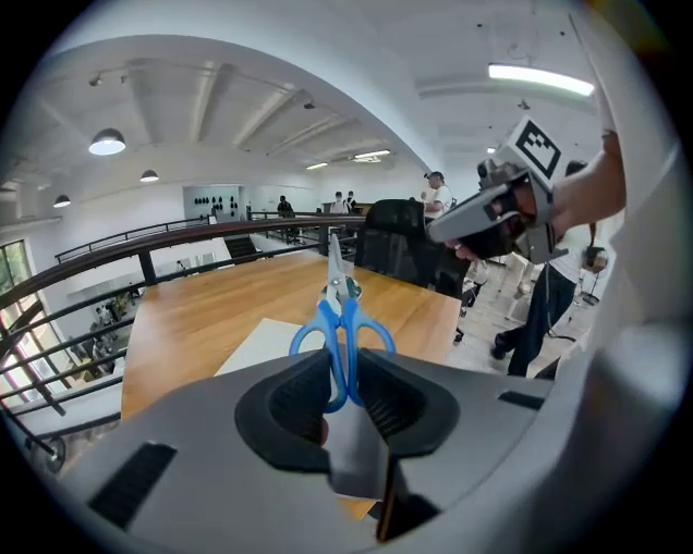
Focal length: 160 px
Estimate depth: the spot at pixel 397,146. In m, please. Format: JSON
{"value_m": 2.2}
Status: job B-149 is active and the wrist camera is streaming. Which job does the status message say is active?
The active job is B-149.
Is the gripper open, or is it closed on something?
The gripper is closed around a pair of scissors.
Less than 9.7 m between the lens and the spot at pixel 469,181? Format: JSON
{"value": true}
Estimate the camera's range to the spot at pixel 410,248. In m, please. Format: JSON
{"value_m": 0.8}
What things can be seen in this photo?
There are blue-handled scissors, a wooden table, a white sheet, a black office chair, railings, ceiling lights, several people and a second hand-held device.
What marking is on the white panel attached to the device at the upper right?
A black and white square marker pattern
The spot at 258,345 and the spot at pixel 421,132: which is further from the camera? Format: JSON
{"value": "spot at pixel 421,132"}
